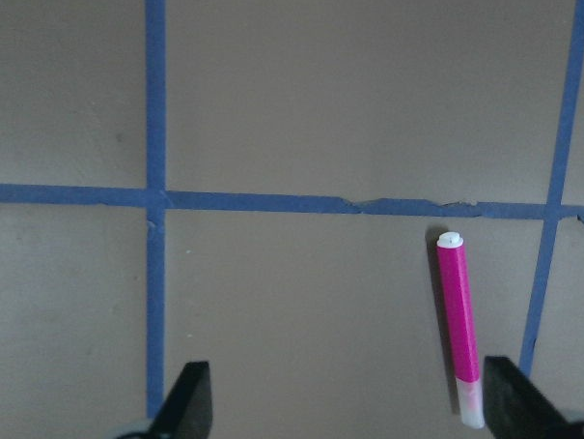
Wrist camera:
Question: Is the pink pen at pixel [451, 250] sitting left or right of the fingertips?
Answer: right

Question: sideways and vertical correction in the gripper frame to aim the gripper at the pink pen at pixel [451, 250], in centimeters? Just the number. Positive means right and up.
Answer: [7.0, 2.4]

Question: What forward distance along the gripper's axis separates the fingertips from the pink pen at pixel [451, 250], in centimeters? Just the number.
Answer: 10.4

